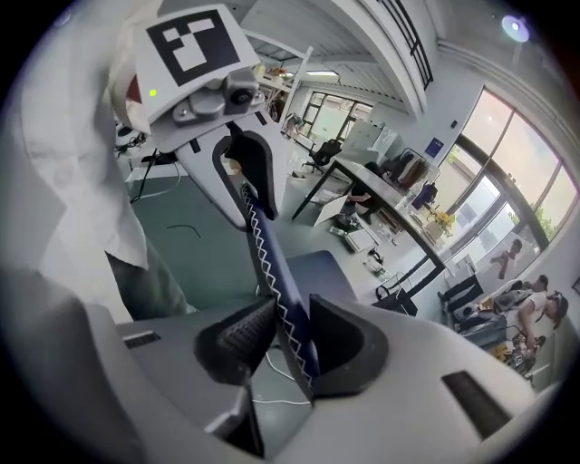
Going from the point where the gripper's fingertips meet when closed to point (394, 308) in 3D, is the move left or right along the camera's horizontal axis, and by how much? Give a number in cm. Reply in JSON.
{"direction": "right", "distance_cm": 72.0}

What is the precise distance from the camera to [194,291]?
685mm

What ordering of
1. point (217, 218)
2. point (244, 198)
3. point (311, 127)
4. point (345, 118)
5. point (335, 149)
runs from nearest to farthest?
point (244, 198) → point (217, 218) → point (335, 149) → point (345, 118) → point (311, 127)

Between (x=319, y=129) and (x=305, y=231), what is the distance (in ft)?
17.42

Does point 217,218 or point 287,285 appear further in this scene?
point 217,218

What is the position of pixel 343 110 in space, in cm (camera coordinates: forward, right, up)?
(386.3, 187.4, 427.0)

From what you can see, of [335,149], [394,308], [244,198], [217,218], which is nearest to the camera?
[244,198]

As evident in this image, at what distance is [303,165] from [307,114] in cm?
398.6

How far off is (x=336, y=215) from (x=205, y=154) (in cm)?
174.5

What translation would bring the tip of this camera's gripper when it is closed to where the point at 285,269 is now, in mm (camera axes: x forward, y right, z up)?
(1, 1, 19)

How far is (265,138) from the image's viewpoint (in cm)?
11.9

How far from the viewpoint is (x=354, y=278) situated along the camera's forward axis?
1.22m

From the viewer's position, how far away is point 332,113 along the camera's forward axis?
4280 millimetres

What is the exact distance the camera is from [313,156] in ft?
10.84

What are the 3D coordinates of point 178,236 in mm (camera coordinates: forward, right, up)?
(858, -860, -66)

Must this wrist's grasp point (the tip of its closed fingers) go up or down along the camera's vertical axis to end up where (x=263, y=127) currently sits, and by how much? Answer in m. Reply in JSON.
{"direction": "up", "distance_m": 0.152}

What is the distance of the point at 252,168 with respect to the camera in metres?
0.15

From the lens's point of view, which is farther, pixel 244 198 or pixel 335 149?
pixel 335 149

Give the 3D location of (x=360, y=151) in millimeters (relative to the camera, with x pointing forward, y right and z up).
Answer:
(3170, 1827, 2037)

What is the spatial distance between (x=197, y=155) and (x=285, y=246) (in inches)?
43.26

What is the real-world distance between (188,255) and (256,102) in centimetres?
103.6

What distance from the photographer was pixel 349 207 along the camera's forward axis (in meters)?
2.12

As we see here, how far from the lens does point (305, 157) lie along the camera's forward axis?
4193 millimetres

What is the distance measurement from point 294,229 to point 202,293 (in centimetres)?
95.6

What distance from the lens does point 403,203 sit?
77.1cm

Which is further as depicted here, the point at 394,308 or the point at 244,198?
the point at 394,308

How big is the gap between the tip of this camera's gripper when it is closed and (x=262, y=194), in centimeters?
10.3
